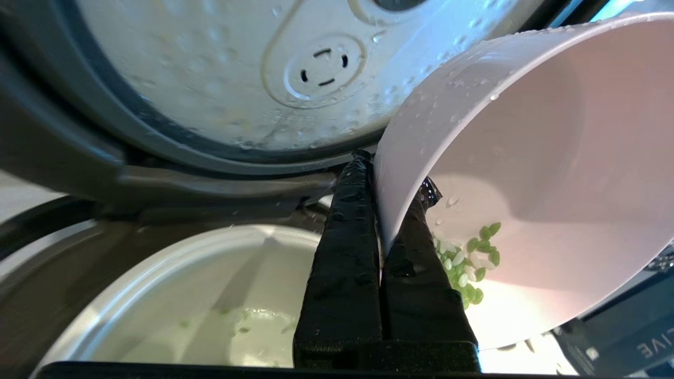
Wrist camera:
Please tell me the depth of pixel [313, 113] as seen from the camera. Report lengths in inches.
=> The camera is 7.9 inches from pixel [313, 113].
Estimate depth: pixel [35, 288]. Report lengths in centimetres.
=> Close to 14.5 centimetres.
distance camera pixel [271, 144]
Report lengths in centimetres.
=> 20.5 centimetres.
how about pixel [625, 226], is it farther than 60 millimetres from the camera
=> Yes
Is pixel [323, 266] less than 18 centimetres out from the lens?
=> Yes
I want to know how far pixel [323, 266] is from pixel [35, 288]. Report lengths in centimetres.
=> Estimated: 14.0 centimetres.
